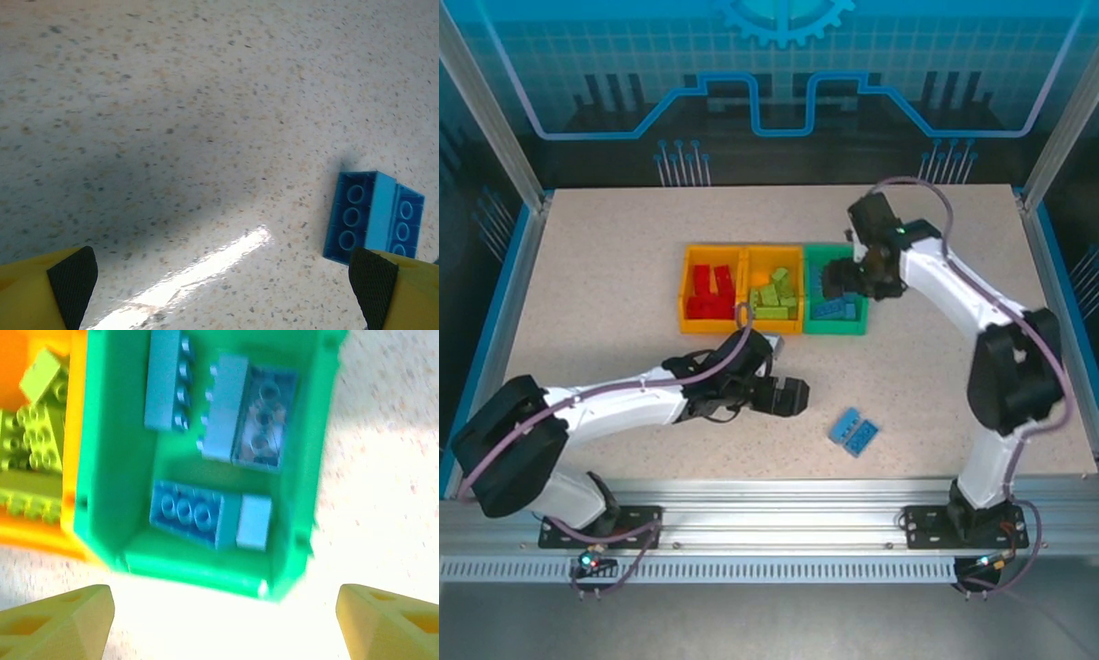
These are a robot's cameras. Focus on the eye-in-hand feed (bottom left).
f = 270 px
I need to line up with the green bin seen at (102, 467). How far sideways?
Options: left: 6.4 cm | right: 6.4 cm
left: 6.4 cm
Given the gripper's current pointing direction, how far ahead of the fingertips is the green bin seen at (102, 467)?
Options: 6.6 cm | 13.6 cm
6.6 cm
How much up or down, in tool terms, separates the jaws' aim from the green bin seen at (102, 467)?
Options: down: 2.4 cm | up: 2.4 cm
up: 2.4 cm
